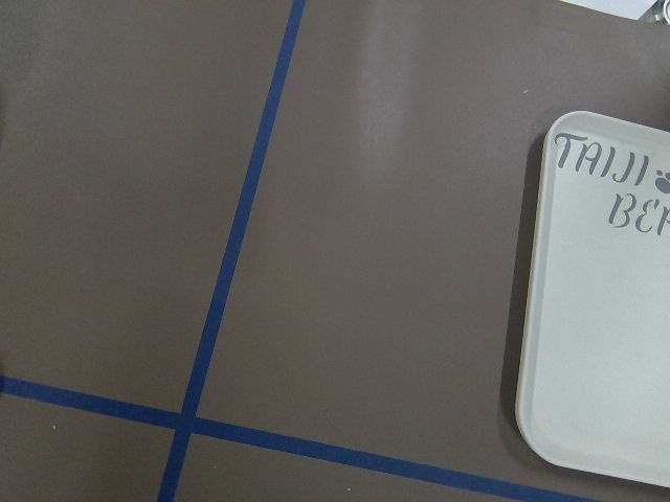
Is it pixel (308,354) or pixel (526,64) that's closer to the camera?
Pixel (308,354).
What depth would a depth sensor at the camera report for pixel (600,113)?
40.0 centimeters.
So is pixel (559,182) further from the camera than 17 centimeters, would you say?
Yep.
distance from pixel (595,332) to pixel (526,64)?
22.2 centimeters.
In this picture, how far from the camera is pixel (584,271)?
36.3 centimeters.
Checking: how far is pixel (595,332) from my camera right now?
35.2 centimeters.
